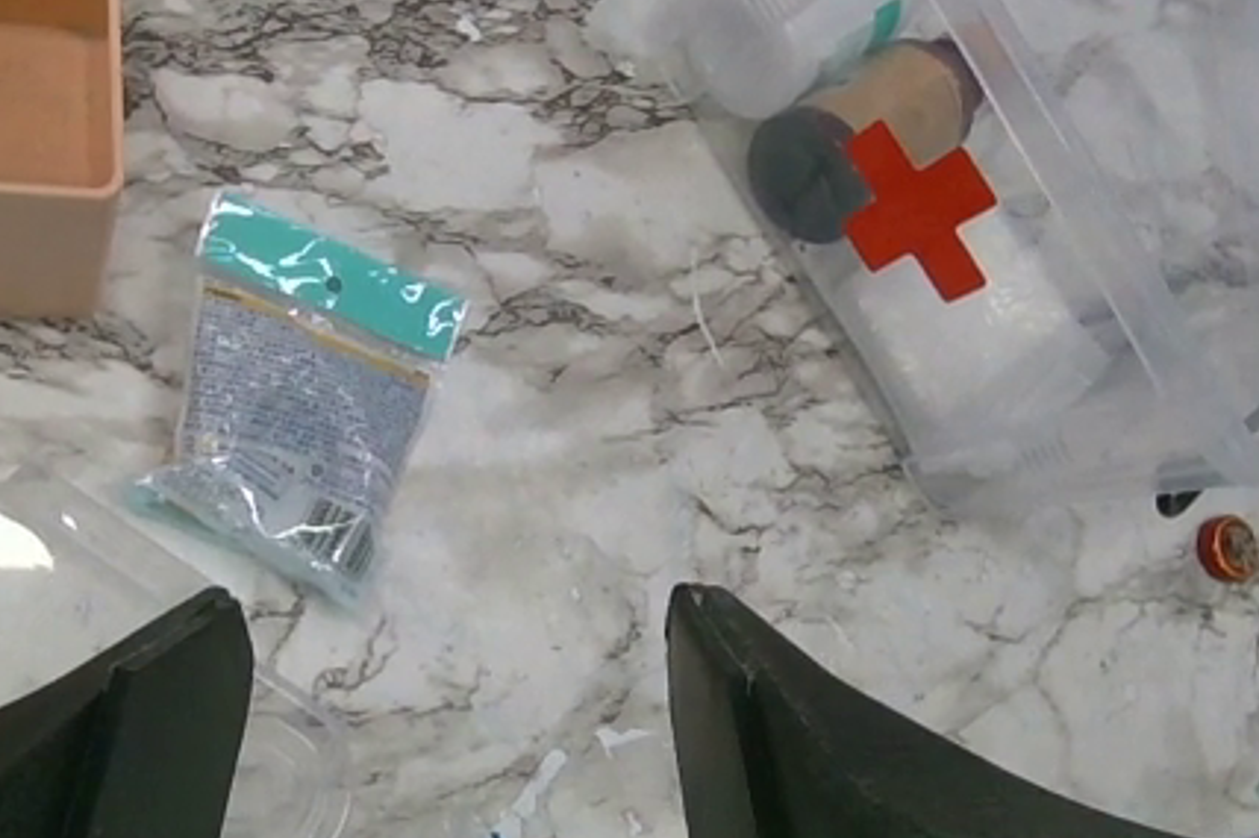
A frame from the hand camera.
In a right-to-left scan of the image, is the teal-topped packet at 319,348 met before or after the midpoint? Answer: after
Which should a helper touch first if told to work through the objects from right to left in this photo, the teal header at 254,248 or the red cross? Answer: the red cross
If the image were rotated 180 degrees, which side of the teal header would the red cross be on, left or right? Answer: left
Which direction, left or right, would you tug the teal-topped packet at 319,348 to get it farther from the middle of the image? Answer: left
